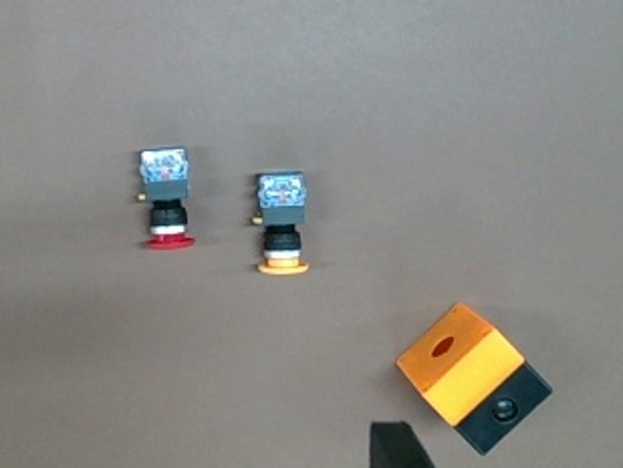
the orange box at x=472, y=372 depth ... 0.594 m.
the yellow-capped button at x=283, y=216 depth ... 0.595 m.
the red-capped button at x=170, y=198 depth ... 0.581 m.
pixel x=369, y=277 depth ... 0.644 m.
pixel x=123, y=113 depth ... 0.588 m.
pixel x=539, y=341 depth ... 0.675 m.
